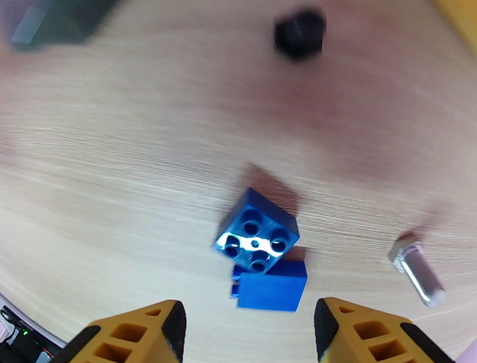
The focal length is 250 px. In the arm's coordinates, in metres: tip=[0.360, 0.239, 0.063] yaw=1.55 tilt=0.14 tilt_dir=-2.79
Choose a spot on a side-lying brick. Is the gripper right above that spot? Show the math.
Side-lying brick: pixel (269, 285)
Where the gripper would land: (254, 262)
Gap right in the picture: about 0.008 m
Gap up in the picture: about -0.021 m
Picture right, in the arm's axes = (cos(yaw), sin(yaw)) = (cos(1.55), sin(1.55)) = (0.021, 1.000)
Picture up, in the arm's axes = (-sin(yaw), cos(yaw)) = (-1.000, 0.021)
Move = gap right * picture right + gap up * picture up = 0.008 * (0.021, 1.000) + (-0.021) * (-1.000, 0.021) = (0.021, 0.008) m
Target = tip + move = (0.360, 0.239) + (0.021, 0.008) = (0.381, 0.247) m
Distance to move = sqrt(0.021^2 + 0.008^2) = 0.022 m
Lined up (within 0.02 m)? 0.022 >= 0.02, so no
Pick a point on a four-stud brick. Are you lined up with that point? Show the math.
Four-stud brick: pixel (257, 233)
Where the gripper would land: (254, 262)
Gap right in the picture: about 0.001 m
Gap up in the picture: about 0.017 m
Picture right, in the arm's axes = (cos(yaw), sin(yaw)) = (cos(1.55), sin(1.55)) = (0.021, 1.000)
Picture up, in the arm's axes = (-sin(yaw), cos(yaw)) = (-1.000, 0.021)
Move = gap right * picture right + gap up * picture up = 0.001 * (0.021, 1.000) + 0.017 * (-1.000, 0.021) = (-0.017, 0.001) m
Target = tip + move = (0.360, 0.239) + (-0.017, 0.001) = (0.343, 0.240) m
Distance to move = sqrt((-0.017)^2 + 0.001^2) = 0.017 m
Lined up (within 0.02 m)? 0.017 < 0.02, so yes
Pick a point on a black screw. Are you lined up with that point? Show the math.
Black screw: pixel (300, 31)
Where the gripper would land: (254, 262)
Gap right in the picture: about 0.017 m
Gap up in the picture: about 0.102 m
Picture right, in the arm's axes = (cos(yaw), sin(yaw)) = (cos(1.55), sin(1.55)) = (0.021, 1.000)
Picture up, in the arm's axes = (-sin(yaw), cos(yaw)) = (-1.000, 0.021)
Move = gap right * picture right + gap up * picture up = 0.017 * (0.021, 1.000) + 0.102 * (-1.000, 0.021) = (-0.102, 0.019) m
Target = tip + move = (0.360, 0.239) + (-0.102, 0.019) = (0.258, 0.258) m
Distance to move = sqrt((-0.102)^2 + 0.019^2) = 0.104 m
Lined up (within 0.02 m)? 0.104 >= 0.02, so no
